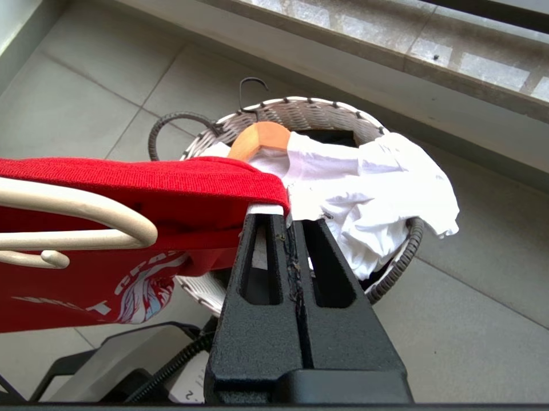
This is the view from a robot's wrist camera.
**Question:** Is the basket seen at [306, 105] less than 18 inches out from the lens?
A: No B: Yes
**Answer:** A

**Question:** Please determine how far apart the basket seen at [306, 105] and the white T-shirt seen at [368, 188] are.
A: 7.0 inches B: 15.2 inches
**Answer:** A

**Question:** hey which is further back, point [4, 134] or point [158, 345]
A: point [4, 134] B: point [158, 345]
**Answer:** A

